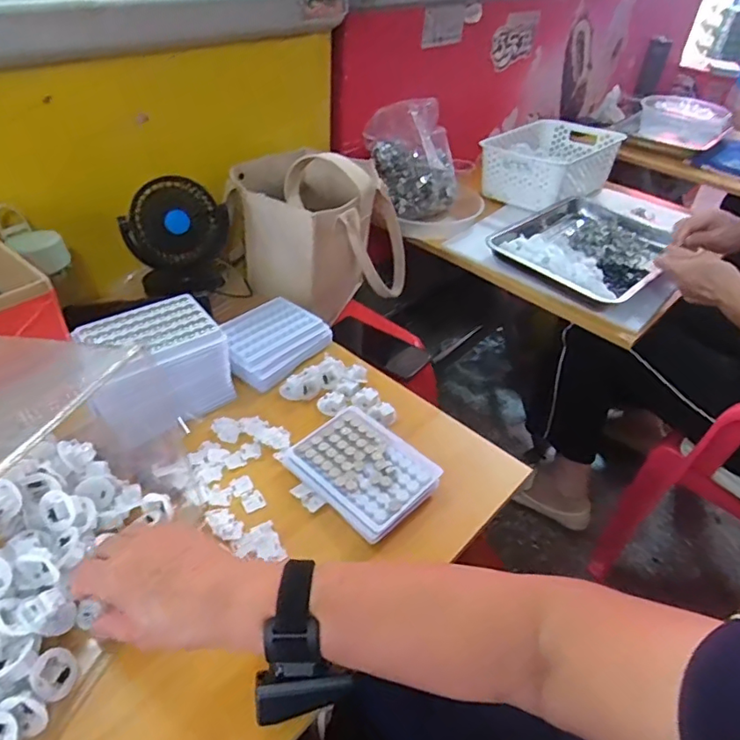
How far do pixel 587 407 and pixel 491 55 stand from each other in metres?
0.81

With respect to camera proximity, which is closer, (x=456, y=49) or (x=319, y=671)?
(x=319, y=671)

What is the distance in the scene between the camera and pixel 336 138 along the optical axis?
1.02 metres

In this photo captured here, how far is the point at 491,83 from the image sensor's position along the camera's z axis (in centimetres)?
128.7

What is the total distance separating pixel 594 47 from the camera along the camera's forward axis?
5.014ft

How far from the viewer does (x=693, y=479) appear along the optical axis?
881 millimetres

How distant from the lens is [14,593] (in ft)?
1.37

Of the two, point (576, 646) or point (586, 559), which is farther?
point (586, 559)

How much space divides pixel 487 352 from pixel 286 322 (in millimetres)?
932

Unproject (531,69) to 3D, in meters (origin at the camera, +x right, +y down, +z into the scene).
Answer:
(0.405, -0.753, 1.375)

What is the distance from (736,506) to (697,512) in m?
0.39

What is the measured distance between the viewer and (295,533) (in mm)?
513

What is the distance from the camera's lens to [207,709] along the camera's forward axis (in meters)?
0.39

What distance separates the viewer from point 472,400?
1.40 meters

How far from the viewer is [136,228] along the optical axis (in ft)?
2.14

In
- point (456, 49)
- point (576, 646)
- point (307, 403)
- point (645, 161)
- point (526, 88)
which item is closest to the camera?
point (576, 646)

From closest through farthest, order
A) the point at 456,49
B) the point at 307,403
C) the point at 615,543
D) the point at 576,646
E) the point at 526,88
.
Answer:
the point at 576,646 → the point at 307,403 → the point at 615,543 → the point at 456,49 → the point at 526,88

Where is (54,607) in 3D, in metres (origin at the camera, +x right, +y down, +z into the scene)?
(-0.230, 0.174, 0.400)

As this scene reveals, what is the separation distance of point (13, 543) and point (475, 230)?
88.8cm

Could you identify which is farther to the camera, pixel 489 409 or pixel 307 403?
pixel 489 409

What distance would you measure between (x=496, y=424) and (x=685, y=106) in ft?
4.31

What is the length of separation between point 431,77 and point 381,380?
940 mm

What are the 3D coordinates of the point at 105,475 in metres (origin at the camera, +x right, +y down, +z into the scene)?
(-0.235, 0.094, 0.486)
